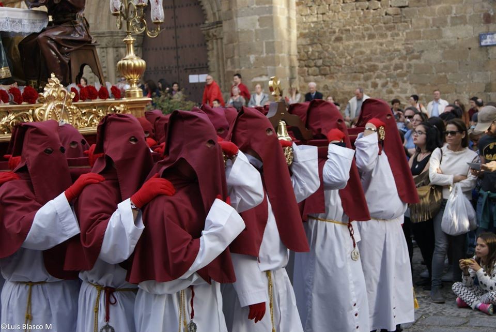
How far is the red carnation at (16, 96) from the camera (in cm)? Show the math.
Opposite edges: (15, 86), (15, 103)
Real size ≈ 16.7 cm
Apparent size = 103 - 86 = 17 px
Focal length ≈ 700 px
Distance from the camera = focal length × real size / apparent size = 700 × 16.7 / 17 = 687.6 cm
